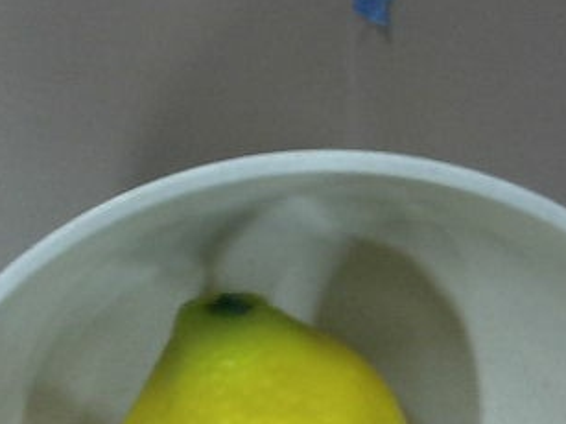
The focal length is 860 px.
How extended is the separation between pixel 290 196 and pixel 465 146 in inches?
1.65

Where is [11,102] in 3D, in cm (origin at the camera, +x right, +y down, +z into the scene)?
(-6.2, -2.5, 19.8)

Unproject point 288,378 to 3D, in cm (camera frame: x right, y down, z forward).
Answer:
(0.1, 3.0, 15.5)

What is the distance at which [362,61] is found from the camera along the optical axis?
0.195 metres

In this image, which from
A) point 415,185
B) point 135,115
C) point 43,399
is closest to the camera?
point 415,185

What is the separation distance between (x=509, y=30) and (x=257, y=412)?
0.103 meters

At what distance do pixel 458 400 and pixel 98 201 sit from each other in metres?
0.098

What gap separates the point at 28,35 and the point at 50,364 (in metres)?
0.075

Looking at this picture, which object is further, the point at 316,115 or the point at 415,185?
the point at 316,115

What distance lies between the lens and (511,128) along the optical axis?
197mm

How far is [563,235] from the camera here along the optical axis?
0.130m

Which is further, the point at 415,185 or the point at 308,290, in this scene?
the point at 308,290

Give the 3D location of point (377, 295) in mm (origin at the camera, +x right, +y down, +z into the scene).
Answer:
(22, 20, 202)

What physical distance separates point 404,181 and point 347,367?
4.6 cm

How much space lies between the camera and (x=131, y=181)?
0.200 metres

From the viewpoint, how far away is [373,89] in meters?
0.196

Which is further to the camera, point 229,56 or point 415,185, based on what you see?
point 229,56

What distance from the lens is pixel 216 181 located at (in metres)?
0.126

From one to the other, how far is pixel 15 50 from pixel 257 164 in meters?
0.096

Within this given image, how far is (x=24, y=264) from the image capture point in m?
0.129

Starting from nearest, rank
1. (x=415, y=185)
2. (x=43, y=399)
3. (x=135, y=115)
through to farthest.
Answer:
(x=415, y=185)
(x=43, y=399)
(x=135, y=115)

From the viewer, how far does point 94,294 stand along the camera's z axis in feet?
0.585

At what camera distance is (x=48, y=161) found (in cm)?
20.0
